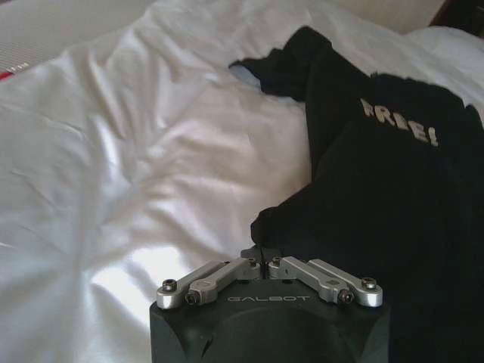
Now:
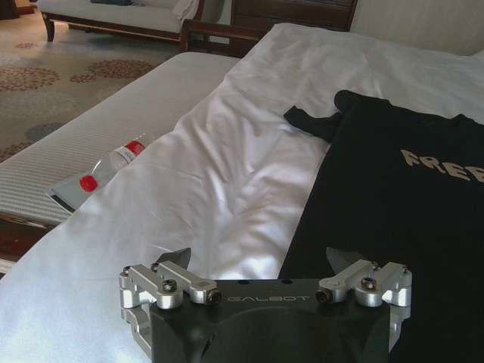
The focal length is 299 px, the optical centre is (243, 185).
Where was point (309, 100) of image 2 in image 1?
[245, 50]
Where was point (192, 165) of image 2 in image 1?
[71, 110]
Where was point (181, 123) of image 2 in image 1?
[69, 52]
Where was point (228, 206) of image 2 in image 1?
[122, 172]
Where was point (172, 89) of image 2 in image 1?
[82, 17]
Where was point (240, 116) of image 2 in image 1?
[156, 54]
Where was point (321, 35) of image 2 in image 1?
out of view
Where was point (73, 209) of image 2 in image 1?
out of view
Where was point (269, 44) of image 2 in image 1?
out of view
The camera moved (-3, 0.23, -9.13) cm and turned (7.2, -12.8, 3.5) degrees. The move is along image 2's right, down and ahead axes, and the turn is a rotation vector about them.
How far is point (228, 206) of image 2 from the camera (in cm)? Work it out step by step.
Same point in image 1: (122, 172)
Lens distortion: small
Without the rotation = (122, 172) rotated by (-7.2, 12.8, -3.5) degrees = (195, 214)
Parallax in x = 195 − 228 = -33 px
Pixels from centre = 195 − 243 = -48 px
Depth = (focal length × move right − pixels from centre × move ahead) / parallax = (299 × (-3) − (-48) × (-9.13)) / (-33) = (-897 − 438.24) / (-33) = -1335.24 / (-33) = 40.5 cm
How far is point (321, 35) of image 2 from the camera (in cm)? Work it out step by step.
Same point in image 1: out of view, so can't triangulate
Estimated depth ≈ 136.5 cm
